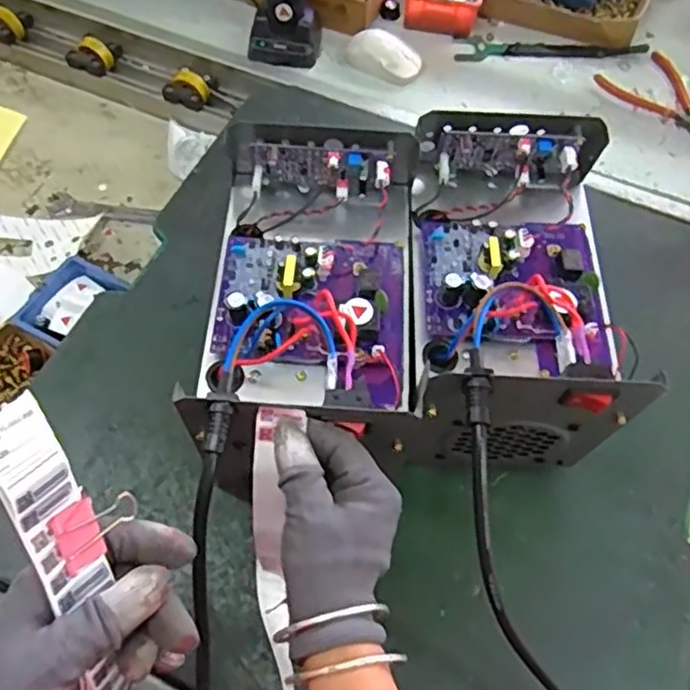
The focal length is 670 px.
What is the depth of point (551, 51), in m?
0.87
